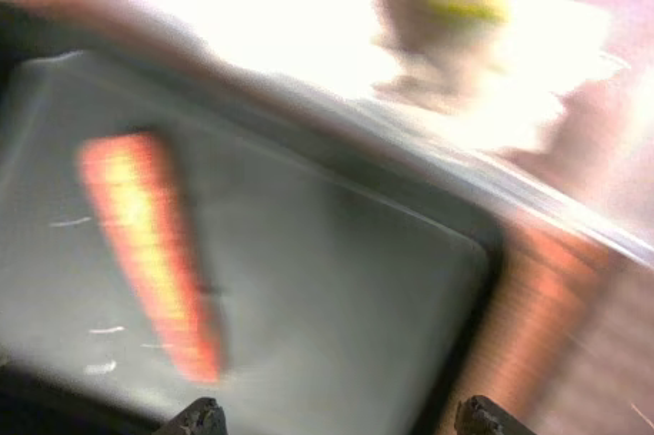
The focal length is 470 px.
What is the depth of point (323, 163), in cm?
24.3
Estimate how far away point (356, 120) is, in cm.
22.9
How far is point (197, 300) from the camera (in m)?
0.239
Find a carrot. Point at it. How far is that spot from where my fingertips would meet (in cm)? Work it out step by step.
Where the fingertips would meet: at (332, 421), depth ≈ 9.5 cm
Carrot: at (126, 169), depth ≈ 21.3 cm
Ahead = object depth - fingertip depth = 21.3 - 9.5 = 11.8 cm
Right of the fingertips ≈ -9.7 cm
Down from the fingertips ≈ -7.5 cm
Straight-line distance = √(ahead² + right² + down²) = √(11.8² + (-9.7)² + (-7.5)²) = 17.0 cm
